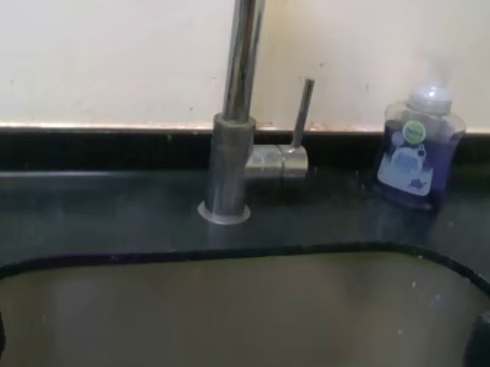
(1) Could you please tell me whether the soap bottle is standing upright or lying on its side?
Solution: The soap bottle is standing upright.
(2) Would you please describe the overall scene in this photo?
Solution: The photo shows a sink area with a metal faucet mounted on a dark countertop in front of a pale wall. A bottle of purple-blue liquid with a light-coloured top stands to the right of the faucet. The sink basin is in the foreground, and dark parts of what may be the gripper show at the lower edges.
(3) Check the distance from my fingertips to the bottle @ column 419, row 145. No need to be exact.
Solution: Something like 437 mm.
